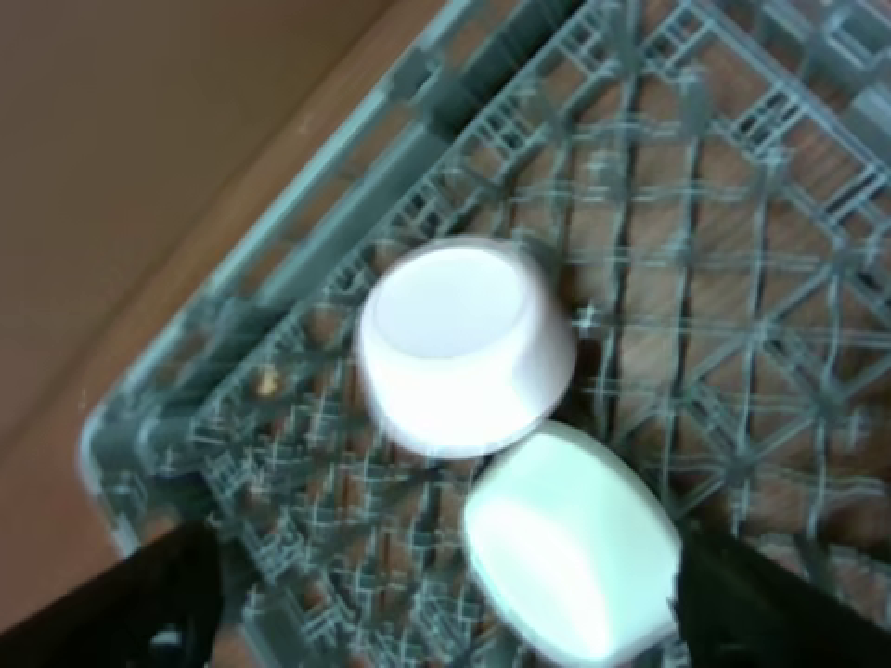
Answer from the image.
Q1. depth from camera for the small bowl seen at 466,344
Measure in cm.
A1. Looks like 29.2 cm.

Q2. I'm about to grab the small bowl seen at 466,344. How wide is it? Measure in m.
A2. Around 0.109 m across.

